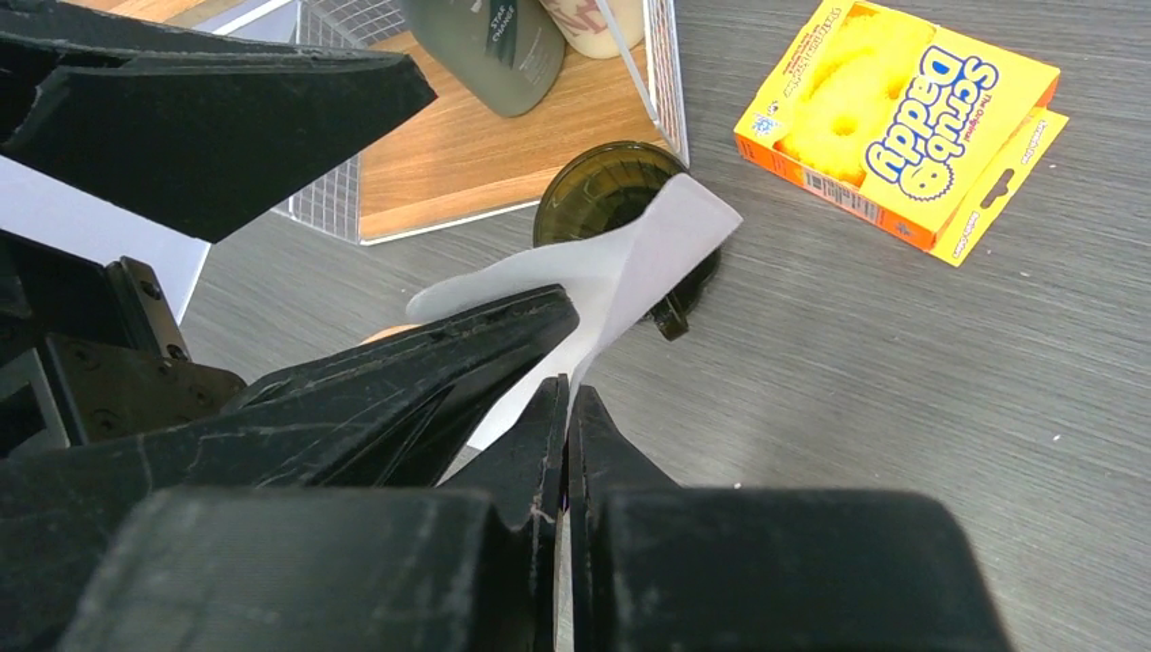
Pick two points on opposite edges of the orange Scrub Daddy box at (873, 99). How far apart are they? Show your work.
True span ~ 15.5 cm
Edges: (787, 54), (1024, 177)
Span in pixels = sqrt((1024 - 787)**2 + (177 - 54)**2) = 267 px
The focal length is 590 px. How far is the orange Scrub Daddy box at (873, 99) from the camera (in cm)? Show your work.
Depth = focal length * true span / span in pixels = 590 * 15.5 / 267 = 34.3 cm
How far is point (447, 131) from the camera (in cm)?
50.0
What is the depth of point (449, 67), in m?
0.408
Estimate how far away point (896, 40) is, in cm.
33.6
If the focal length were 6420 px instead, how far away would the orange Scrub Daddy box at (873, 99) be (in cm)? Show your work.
Depth = focal length * true span / span in pixels = 6420 * 15.5 / 267 = 372.7 cm
